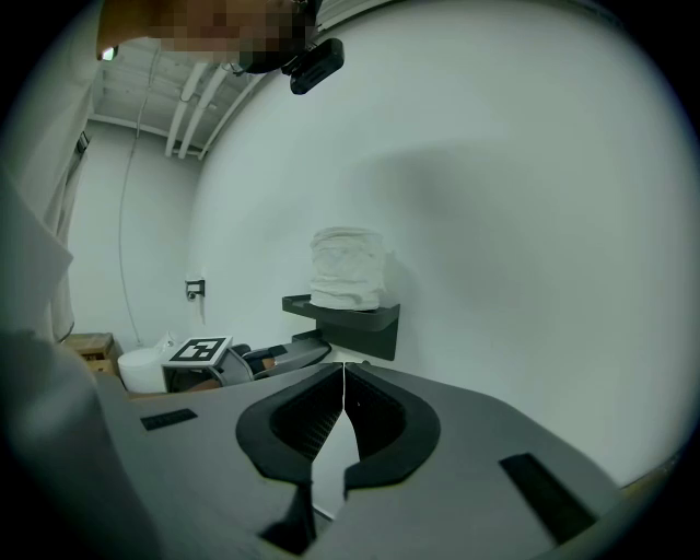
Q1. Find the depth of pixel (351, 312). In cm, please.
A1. 18.5 centimeters

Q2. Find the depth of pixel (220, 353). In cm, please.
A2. 14.1 centimeters

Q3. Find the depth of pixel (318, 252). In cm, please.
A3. 20.4 centimeters

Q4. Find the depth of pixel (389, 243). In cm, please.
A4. 25.8 centimeters

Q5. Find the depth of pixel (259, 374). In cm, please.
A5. 16.3 centimeters

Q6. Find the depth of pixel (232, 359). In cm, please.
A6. 14.2 centimeters

